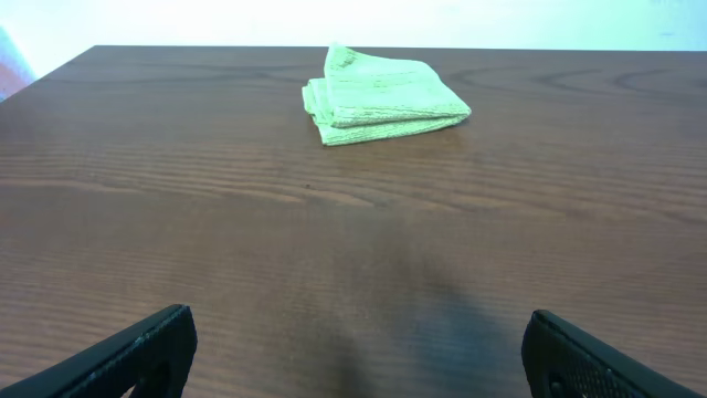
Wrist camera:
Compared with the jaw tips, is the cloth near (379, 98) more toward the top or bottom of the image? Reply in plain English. The cloth near (379, 98) is nearer the top of the image than the jaw tips.
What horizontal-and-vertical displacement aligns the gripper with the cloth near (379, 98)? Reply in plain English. Needs 0.9 inches right and 0.1 inches up to point at the cloth.
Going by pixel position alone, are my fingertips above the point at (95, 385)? Yes.
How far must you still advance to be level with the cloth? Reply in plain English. 12.2 inches from the fingertips.
